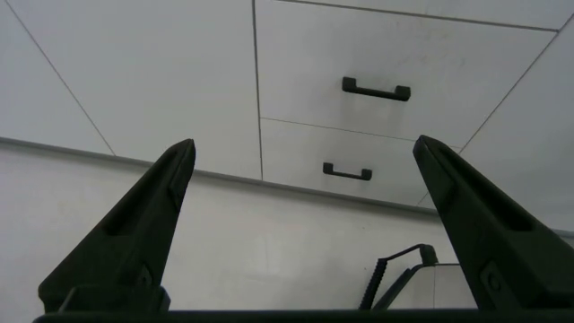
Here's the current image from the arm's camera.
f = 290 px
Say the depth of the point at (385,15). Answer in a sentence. The camera is separated from the point at (385,15) by 34.9 centimetres.
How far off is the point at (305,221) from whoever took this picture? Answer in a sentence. In camera coordinates, the point at (305,221) has a depth of 76.2 centimetres.
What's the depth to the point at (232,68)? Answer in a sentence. The camera is separated from the point at (232,68) by 45.3 centimetres.
